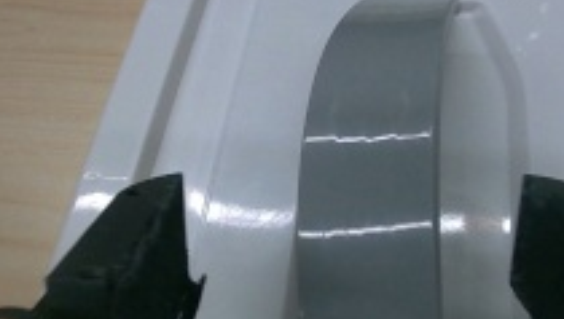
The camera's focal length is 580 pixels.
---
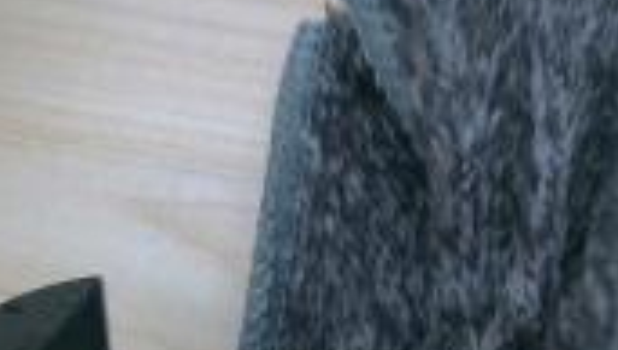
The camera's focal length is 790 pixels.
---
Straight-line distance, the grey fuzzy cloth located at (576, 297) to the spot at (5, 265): 104 millimetres.
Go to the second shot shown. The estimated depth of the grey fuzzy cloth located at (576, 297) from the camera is 82 millimetres.
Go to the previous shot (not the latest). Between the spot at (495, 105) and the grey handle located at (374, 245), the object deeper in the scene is the spot at (495, 105).
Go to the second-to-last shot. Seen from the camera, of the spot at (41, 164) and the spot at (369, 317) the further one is the spot at (41, 164).
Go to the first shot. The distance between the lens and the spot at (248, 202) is 156 millimetres.
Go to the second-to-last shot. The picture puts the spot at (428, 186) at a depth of 98 millimetres.
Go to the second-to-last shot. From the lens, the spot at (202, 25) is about 190 millimetres away.
